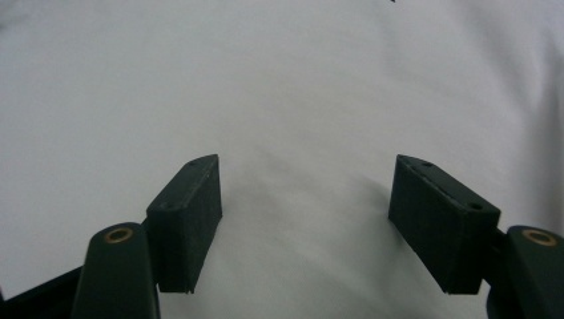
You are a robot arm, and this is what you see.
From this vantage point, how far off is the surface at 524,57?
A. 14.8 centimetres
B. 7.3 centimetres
A
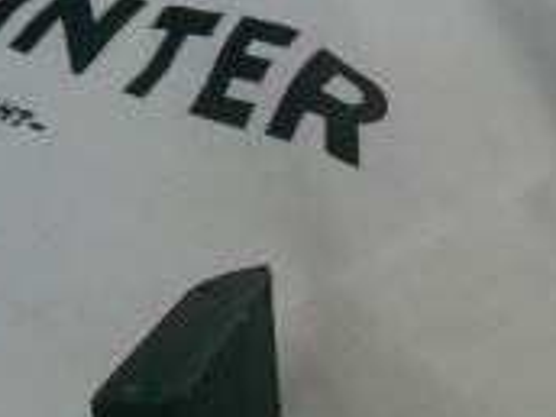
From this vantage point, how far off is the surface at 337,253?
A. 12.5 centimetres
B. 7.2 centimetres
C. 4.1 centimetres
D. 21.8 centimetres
A
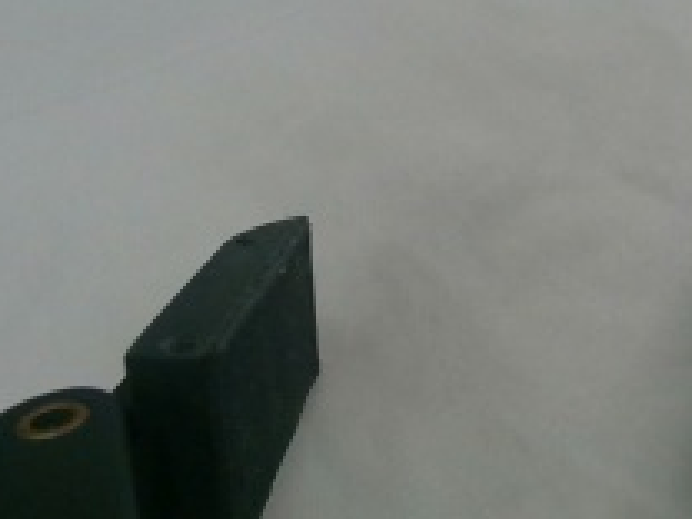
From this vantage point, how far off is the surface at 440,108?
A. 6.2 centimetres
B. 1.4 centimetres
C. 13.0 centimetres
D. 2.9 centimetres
C
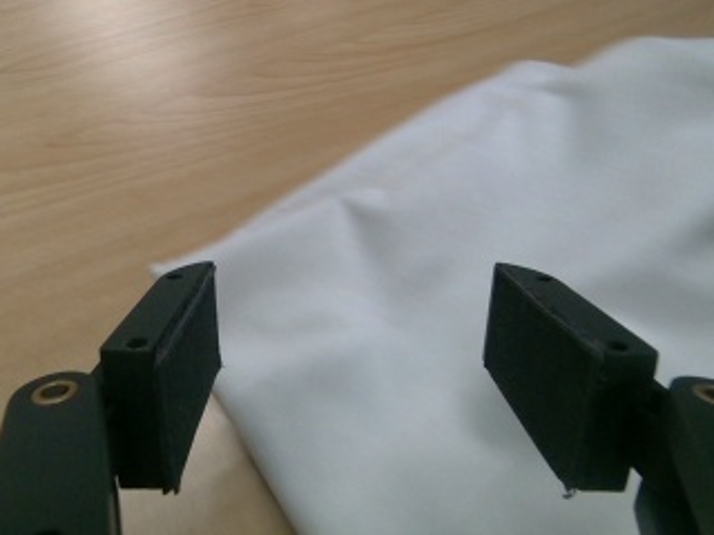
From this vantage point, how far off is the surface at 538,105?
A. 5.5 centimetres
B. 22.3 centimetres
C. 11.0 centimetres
B
